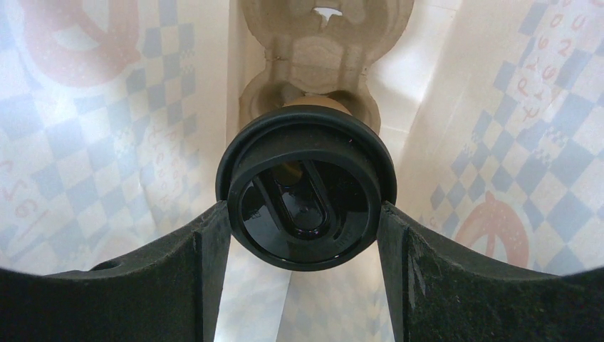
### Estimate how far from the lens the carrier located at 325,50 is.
About 8.5 in.

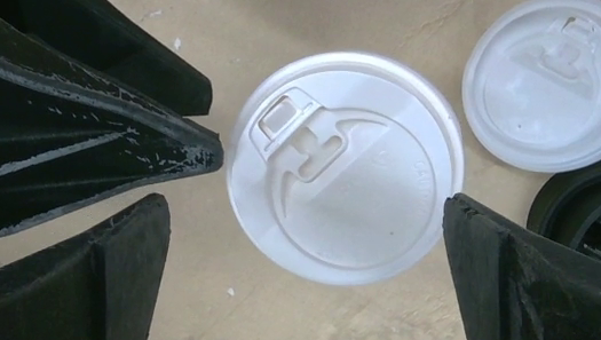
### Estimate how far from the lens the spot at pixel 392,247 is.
About 7.1 in.

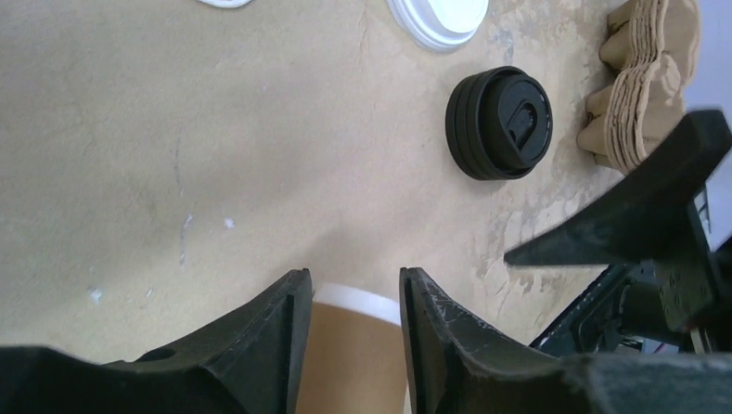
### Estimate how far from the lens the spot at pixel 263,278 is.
About 9.5 in.

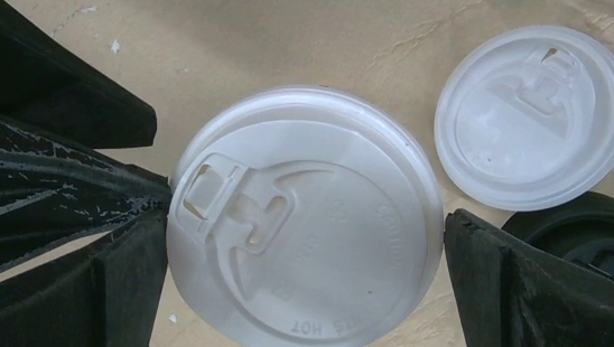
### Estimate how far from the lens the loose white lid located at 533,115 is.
About 9.6 in.

